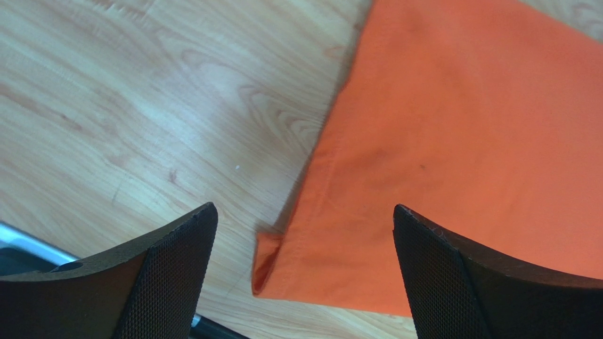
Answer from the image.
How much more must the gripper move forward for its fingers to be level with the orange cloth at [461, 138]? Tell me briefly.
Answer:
Approx. 10.1cm.
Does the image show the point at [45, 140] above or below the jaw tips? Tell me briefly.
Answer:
In the image, the point at [45, 140] is above the jaw tips.
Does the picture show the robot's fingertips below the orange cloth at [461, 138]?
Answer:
Yes.
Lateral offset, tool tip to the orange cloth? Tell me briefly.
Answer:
12.8cm right.
